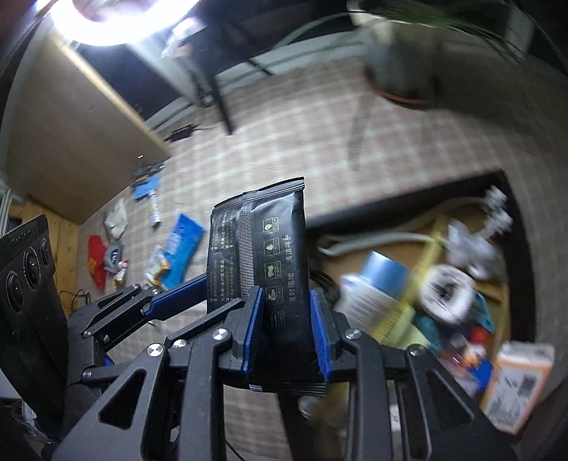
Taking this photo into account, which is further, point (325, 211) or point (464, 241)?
point (325, 211)

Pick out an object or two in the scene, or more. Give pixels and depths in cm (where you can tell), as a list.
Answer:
- orange-and-white carton (515, 387)
- potted plant (401, 71): 20.9 cm
- checked rug (320, 142): 28.7 cm
- wooden panel (71, 142)
- blue card (146, 188): 39.1 cm
- blue pouch (183, 250): 31.8 cm

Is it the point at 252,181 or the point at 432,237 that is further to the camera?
the point at 252,181

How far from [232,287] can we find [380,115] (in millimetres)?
307

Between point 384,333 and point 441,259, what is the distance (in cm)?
9.9

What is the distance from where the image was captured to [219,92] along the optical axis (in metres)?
0.290

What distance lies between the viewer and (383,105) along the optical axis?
10.50 inches

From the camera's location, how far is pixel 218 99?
29.6 cm

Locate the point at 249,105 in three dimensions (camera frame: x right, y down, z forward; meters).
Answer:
(-0.064, -0.246, 0.349)

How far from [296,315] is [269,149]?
26.6 centimetres

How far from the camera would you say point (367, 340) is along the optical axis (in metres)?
0.071

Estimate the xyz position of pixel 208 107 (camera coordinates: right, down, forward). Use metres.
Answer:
(-0.160, -0.278, 0.387)

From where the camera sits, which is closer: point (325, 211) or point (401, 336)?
point (401, 336)

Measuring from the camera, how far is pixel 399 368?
5.9cm

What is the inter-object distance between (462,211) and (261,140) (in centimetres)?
30.6

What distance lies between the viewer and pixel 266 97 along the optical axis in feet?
1.115

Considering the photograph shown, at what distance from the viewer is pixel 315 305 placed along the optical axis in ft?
0.326

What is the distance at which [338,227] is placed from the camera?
0.237m
